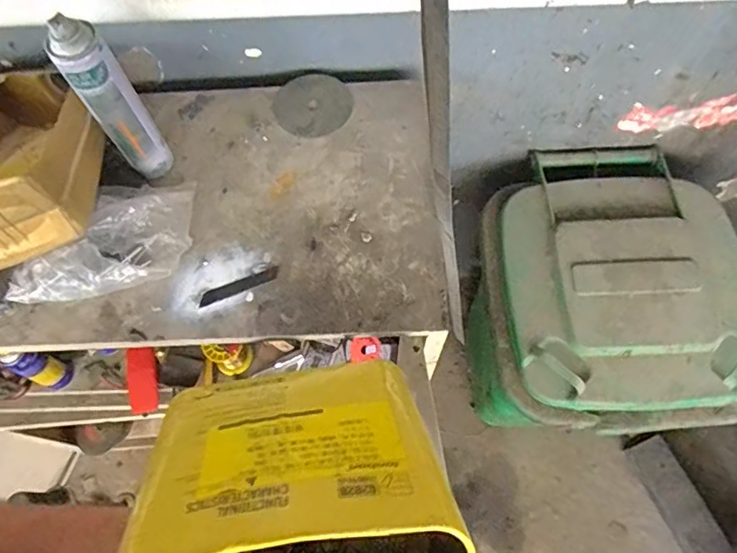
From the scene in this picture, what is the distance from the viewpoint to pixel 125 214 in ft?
2.036

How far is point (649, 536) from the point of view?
1194 mm

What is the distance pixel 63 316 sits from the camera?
0.612 m

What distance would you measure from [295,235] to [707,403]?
0.633 meters

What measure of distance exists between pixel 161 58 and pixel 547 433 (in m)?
1.106

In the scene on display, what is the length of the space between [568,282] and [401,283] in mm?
340

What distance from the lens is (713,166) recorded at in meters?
1.037

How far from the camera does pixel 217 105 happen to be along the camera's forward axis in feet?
2.426

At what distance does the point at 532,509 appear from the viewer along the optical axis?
1226 millimetres

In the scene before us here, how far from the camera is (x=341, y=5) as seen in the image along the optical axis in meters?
0.583

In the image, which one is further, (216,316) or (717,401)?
(717,401)

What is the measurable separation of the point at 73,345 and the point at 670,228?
34.02 inches

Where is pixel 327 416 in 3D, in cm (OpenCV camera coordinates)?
(-1.6, 5.3, 20.6)

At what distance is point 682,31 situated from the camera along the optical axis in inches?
29.56

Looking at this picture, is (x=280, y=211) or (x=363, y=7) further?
(x=280, y=211)

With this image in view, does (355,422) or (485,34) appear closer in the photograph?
(355,422)

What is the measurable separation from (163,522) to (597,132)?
939 mm

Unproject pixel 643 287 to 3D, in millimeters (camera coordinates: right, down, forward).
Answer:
(406, 17, 818)

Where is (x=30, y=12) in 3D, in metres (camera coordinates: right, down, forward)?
(-0.353, -0.275, 0.558)

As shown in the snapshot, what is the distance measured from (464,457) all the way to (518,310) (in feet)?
1.906

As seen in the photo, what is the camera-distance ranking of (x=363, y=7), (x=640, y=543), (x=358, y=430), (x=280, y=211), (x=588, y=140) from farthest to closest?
(x=640, y=543)
(x=588, y=140)
(x=280, y=211)
(x=363, y=7)
(x=358, y=430)

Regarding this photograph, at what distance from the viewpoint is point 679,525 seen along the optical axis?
46.87 inches

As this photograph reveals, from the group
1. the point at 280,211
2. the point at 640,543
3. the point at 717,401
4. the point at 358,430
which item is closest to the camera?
the point at 358,430
